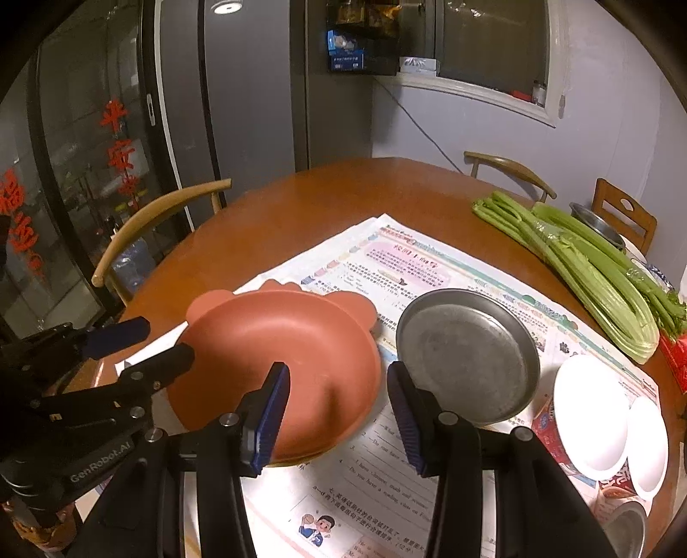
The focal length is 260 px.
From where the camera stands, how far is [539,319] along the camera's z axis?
24.1 cm

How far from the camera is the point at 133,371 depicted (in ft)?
0.32

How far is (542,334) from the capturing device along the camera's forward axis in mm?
227

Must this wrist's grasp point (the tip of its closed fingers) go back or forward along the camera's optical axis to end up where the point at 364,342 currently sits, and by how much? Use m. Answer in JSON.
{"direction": "forward", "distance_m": 0.057}

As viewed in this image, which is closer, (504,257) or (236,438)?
(236,438)

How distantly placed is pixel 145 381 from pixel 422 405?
0.12 meters

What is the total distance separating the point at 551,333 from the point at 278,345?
0.952 feet

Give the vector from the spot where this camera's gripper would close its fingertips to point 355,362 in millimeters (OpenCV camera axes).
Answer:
(9, 9, 57)

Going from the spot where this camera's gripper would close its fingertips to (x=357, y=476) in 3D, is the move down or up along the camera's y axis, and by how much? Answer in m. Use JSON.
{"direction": "down", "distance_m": 0.081}

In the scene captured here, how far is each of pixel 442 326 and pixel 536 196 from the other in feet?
4.13

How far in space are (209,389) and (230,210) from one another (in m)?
0.33

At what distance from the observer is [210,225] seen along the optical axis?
0.37 metres

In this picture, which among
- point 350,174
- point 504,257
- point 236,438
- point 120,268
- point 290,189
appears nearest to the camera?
point 236,438

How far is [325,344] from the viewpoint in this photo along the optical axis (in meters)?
0.20

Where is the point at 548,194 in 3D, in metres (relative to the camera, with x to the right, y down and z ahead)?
(0.892, -0.455, 0.802)

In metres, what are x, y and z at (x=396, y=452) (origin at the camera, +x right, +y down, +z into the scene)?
(0.039, 0.105, 0.157)

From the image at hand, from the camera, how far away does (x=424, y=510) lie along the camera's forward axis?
0.413 feet

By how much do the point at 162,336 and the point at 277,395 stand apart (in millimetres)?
202

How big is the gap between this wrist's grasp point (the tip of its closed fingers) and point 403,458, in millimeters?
87

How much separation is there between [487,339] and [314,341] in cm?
16.4

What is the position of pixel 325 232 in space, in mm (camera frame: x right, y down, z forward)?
(-22, -92, 350)

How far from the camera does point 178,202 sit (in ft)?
1.93

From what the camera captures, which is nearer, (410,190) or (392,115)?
(410,190)

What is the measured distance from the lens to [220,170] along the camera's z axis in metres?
1.01

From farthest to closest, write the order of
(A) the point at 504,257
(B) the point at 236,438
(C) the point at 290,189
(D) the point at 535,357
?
(C) the point at 290,189
(A) the point at 504,257
(D) the point at 535,357
(B) the point at 236,438

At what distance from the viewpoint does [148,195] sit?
1237 mm

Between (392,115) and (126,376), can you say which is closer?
(126,376)
